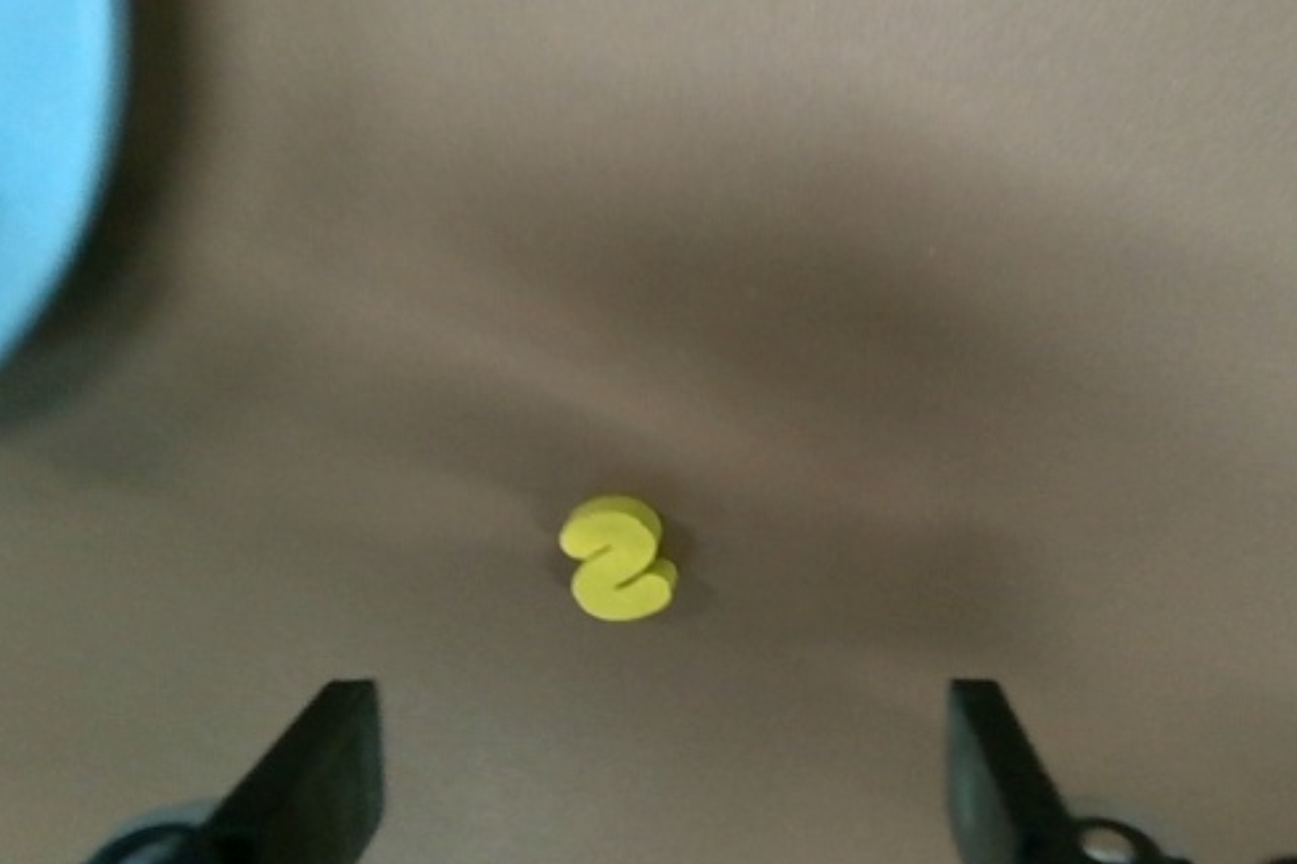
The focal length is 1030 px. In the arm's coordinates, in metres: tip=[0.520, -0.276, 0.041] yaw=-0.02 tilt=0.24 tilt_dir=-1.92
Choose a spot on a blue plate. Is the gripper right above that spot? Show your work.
Blue plate: pixel (1, 25)
Spot straight below the gripper: (697, 548)
Offset right in the picture ≈ -0.121 m
Offset up in the picture ≈ 0.107 m
Picture right, in the arm's axes = (cos(yaw), sin(yaw)) = (cos(-0.02), sin(-0.02)) = (1.000, -0.020)
Picture up, in the arm's axes = (-sin(yaw), cos(yaw)) = (0.020, 1.000)
Move = offset right × picture right + offset up × picture up = -0.121 × (1.000, -0.020) + 0.107 × (0.020, 1.000) = (-0.119, 0.109) m
Goal = tip + move = (0.520, -0.276) + (-0.119, 0.109) = (0.401, -0.167) m
Distance to move = √((-0.119)² + 0.109²) = 0.161 m
Lined up (within 0.02 m)? 0.161 ≥ 0.02, so no
